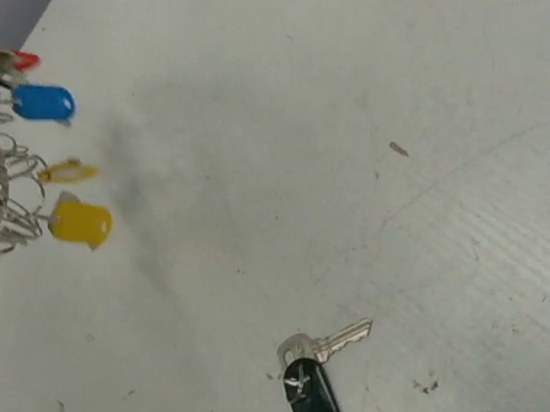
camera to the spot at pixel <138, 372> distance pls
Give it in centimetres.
Roughly 33.6 cm
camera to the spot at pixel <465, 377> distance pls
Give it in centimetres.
Roughly 23.5 cm
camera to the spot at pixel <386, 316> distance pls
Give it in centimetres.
Roughly 25.9 cm
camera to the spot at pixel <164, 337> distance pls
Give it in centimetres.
Roughly 33.0 cm
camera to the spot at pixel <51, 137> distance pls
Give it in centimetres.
Roughly 44.1 cm
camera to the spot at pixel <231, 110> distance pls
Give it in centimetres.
Roughly 34.0 cm
